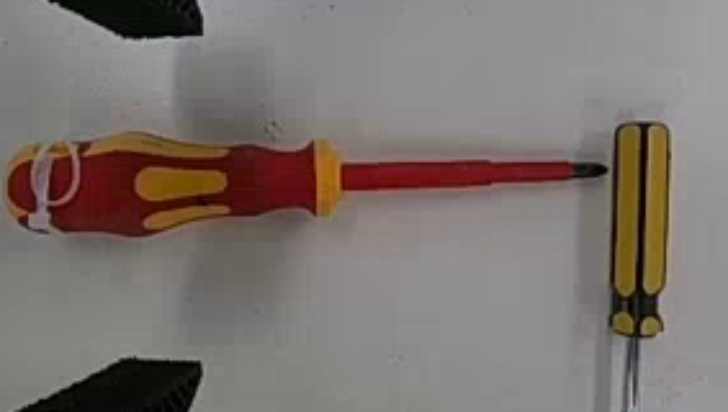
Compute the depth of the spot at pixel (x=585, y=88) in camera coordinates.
20.8 cm
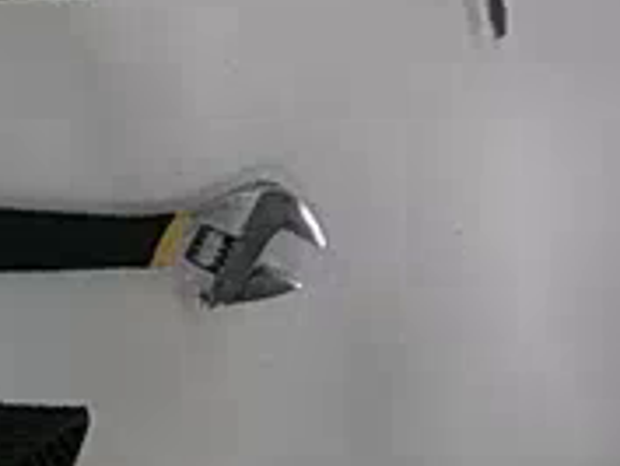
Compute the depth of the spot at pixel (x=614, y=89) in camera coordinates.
36.9 cm
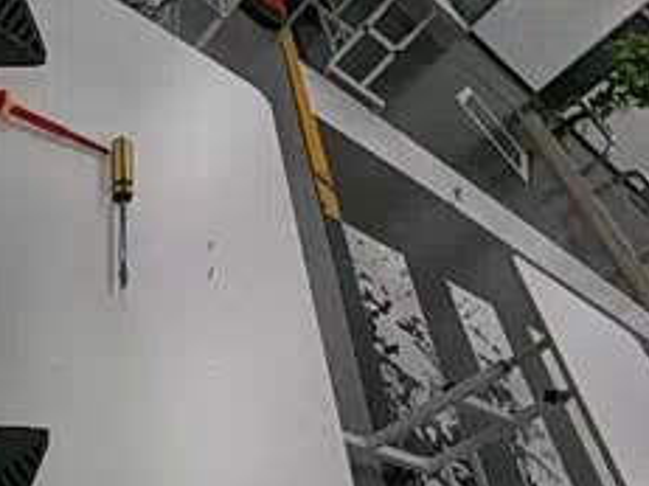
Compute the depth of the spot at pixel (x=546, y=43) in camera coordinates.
841.1 cm
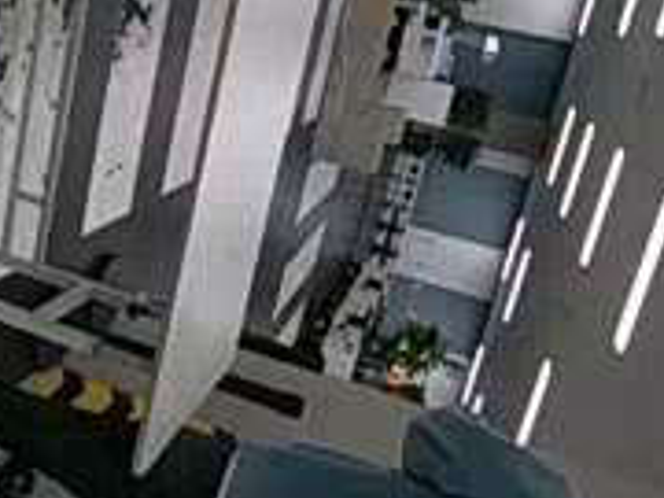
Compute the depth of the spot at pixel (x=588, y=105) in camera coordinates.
961.8 cm
